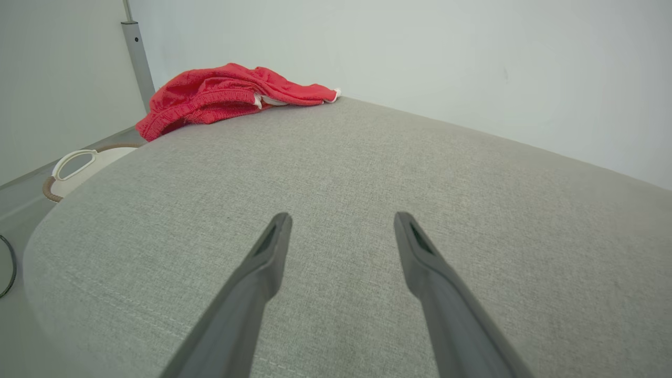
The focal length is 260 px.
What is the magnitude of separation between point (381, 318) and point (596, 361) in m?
0.144

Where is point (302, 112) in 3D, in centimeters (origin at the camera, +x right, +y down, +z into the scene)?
(-4.7, -10.2, 38.4)

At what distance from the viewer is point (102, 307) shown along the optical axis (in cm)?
16.0

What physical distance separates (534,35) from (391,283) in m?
0.678

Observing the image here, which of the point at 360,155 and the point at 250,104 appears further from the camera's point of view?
the point at 250,104

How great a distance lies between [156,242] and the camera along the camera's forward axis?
193 millimetres

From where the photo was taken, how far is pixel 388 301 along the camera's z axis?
0.565 ft

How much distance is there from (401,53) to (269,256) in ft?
2.294

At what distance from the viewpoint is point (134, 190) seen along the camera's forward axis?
0.234 m

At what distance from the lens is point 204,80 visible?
33.3cm

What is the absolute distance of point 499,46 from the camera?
584mm

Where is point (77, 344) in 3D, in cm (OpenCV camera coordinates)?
(-15.9, 10.1, 14.9)

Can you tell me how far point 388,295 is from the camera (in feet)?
0.575

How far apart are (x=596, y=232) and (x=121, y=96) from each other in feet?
3.744

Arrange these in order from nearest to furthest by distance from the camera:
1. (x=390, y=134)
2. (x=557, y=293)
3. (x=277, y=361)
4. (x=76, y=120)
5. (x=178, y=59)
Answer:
(x=277, y=361) → (x=557, y=293) → (x=390, y=134) → (x=76, y=120) → (x=178, y=59)

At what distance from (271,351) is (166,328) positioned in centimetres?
6.7

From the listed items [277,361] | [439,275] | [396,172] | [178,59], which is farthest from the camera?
[178,59]

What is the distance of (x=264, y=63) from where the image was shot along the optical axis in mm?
783

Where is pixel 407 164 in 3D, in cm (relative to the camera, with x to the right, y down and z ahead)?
(8.3, -1.9, 29.2)

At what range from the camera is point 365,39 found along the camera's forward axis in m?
0.662

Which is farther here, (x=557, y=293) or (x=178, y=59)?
(x=178, y=59)

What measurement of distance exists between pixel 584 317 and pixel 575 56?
25.26 inches
